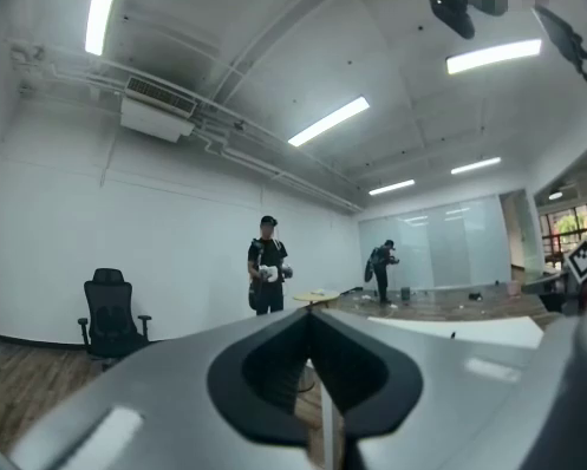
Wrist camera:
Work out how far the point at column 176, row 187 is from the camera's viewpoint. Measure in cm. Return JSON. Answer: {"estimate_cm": 222.1}
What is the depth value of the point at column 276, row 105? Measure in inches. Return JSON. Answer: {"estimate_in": 95.3}
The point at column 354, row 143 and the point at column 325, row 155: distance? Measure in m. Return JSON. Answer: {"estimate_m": 0.759}
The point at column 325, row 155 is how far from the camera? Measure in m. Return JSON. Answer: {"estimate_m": 3.851}
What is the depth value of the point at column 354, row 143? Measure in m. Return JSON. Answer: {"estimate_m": 3.323}
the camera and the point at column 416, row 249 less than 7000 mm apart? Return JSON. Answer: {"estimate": true}
